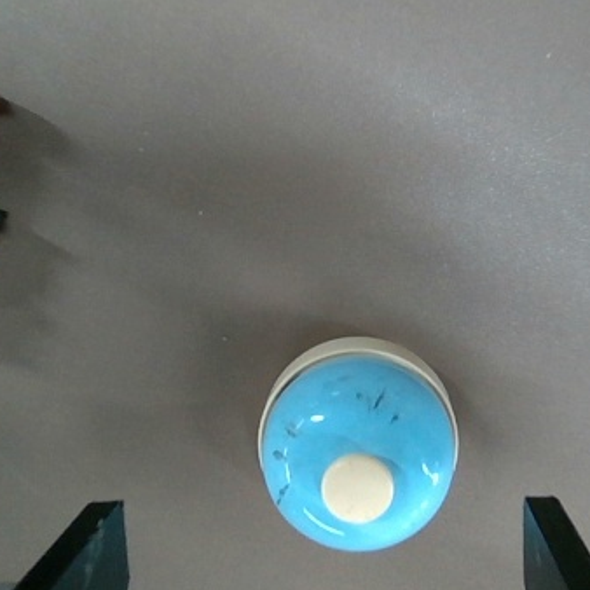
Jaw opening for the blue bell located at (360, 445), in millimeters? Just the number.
59

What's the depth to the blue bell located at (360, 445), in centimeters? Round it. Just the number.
19

